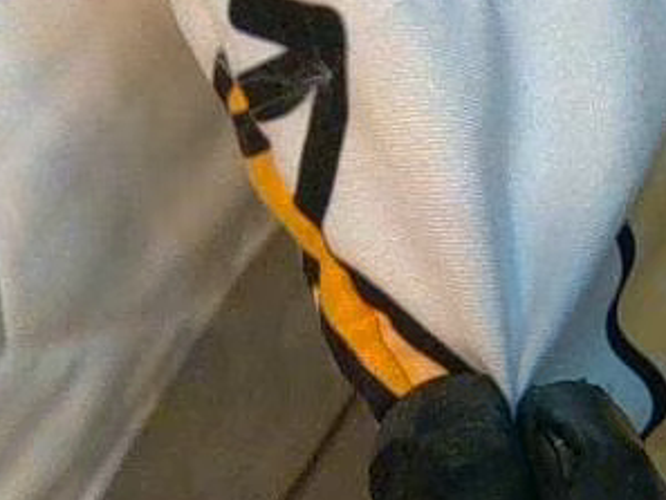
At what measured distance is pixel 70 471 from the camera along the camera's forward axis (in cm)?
25.9

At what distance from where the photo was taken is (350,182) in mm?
101

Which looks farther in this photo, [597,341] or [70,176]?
[70,176]

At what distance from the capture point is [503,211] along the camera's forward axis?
0.311 ft

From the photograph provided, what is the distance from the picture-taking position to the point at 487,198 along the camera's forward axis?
0.307ft

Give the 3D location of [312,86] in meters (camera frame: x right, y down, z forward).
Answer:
(-0.002, -0.018, 0.103)

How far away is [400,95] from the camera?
9.5cm

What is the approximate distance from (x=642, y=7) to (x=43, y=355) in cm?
18.5

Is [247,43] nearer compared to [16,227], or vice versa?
[247,43]

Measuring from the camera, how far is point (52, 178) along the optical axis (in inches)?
8.99

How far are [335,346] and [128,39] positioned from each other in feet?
0.453

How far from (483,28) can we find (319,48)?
1.8 cm

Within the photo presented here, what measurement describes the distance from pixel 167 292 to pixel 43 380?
0.128 feet

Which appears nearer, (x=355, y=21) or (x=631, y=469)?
(x=631, y=469)

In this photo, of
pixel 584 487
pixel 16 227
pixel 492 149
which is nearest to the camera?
pixel 584 487

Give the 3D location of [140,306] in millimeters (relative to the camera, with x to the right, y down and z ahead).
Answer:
(-51, 16, 253)

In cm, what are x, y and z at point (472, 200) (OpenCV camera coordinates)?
(1.4, -0.5, 9.3)

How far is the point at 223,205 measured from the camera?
253 millimetres

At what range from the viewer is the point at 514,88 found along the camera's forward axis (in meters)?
0.097

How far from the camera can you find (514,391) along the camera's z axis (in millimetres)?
93

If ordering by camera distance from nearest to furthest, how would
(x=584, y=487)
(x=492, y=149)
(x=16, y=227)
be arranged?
(x=584, y=487) → (x=492, y=149) → (x=16, y=227)
